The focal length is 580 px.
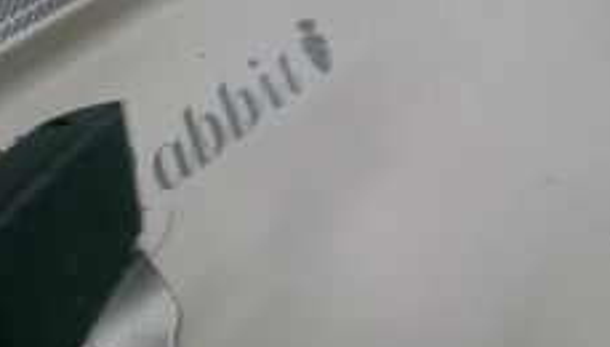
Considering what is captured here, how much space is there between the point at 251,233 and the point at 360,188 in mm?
36

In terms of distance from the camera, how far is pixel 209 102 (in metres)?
0.17

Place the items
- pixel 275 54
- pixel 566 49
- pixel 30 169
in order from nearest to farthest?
pixel 30 169, pixel 275 54, pixel 566 49

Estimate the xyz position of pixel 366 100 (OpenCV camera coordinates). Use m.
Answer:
(0.020, -0.023, 0.185)

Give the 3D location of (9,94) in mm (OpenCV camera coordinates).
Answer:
(-81, -21, 165)

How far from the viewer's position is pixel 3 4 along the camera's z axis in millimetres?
178

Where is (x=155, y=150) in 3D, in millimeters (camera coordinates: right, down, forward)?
(-42, -6, 168)

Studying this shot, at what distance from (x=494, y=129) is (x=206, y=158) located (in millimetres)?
94

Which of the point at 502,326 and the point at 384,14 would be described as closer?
the point at 502,326

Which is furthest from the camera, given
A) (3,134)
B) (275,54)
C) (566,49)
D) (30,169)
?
(566,49)

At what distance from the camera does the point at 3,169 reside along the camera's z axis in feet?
0.25

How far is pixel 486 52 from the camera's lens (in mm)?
199

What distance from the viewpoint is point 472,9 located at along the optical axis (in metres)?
0.20

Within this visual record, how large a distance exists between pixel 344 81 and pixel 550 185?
2.97 inches

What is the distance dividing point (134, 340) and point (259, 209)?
48 mm

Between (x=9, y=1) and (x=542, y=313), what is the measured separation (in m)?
0.18

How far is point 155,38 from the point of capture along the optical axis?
0.18m

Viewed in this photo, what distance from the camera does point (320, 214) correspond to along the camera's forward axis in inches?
6.66

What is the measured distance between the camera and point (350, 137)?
0.588ft

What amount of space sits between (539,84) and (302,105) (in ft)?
0.28

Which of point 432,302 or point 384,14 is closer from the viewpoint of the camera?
point 432,302

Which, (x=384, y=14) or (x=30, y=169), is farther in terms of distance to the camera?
(x=384, y=14)

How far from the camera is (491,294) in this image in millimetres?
169
